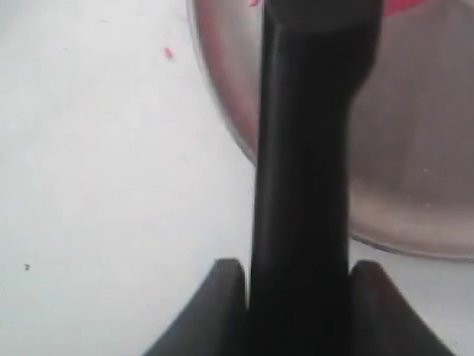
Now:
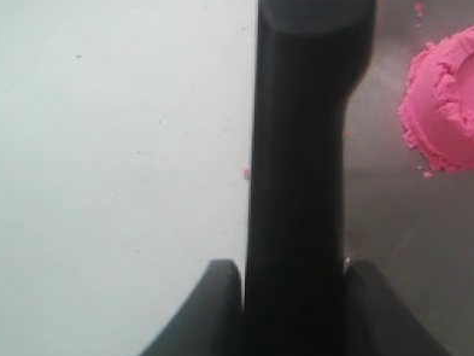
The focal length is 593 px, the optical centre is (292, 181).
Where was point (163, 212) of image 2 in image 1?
[94, 117]
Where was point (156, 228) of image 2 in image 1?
[90, 134]
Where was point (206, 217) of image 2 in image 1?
[136, 115]
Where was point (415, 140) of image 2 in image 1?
out of view
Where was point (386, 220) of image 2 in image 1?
hidden
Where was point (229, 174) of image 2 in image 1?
[151, 67]
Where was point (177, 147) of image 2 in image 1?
[97, 51]
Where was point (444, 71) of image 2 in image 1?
out of view
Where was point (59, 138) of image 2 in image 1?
out of view
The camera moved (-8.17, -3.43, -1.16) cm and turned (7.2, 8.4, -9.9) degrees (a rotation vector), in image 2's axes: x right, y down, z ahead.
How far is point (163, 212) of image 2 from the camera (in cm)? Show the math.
Match in image 1: (94, 117)
Lens distortion: small
Corrected for the turn = (94, 117) rotated by (-7.2, -8.4, 9.9) degrees = (3, 147)
Shift in x = 3 − 163 = -160 px
Pixels from centre = 3 − 292 = -289 px
Depth = (focal length × move right − pixels from centre × move ahead) / shift = (593 × (-8.17) − (-289) × (-1.16)) / (-160) = (-4844.81 − 335.24) / (-160) = -5180.05 / (-160) = 32.4 cm
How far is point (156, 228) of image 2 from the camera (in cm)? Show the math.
Match in image 1: (90, 134)
Lens distortion: small
Corrected for the turn = (90, 134) rotated by (-7.2, -8.4, 9.9) degrees = (-5, 164)
Shift in x = -5 − 156 = -161 px
Pixels from centre = -5 − 292 = -297 px
Depth = (focal length × move right − pixels from centre × move ahead) / shift = (593 × (-8.17) − (-297) × (-1.16)) / (-161) = (-4844.81 − 344.52) / (-161) = -5189.33 / (-161) = 32.2 cm
